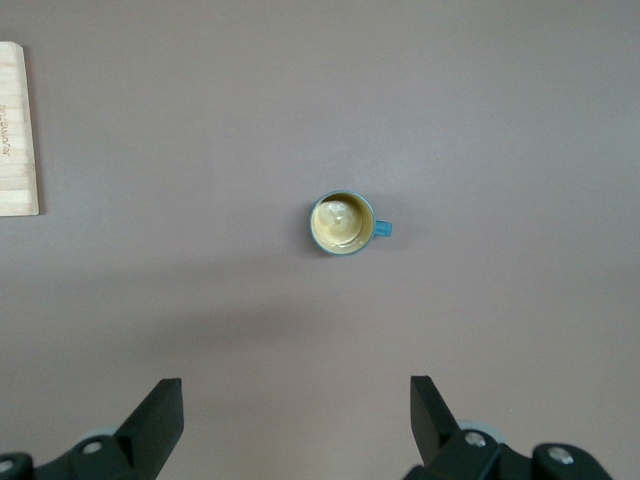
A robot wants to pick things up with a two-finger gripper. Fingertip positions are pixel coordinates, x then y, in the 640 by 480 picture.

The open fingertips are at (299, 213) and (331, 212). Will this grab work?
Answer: Yes

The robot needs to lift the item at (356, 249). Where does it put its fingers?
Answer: [[349, 209], [360, 189]]

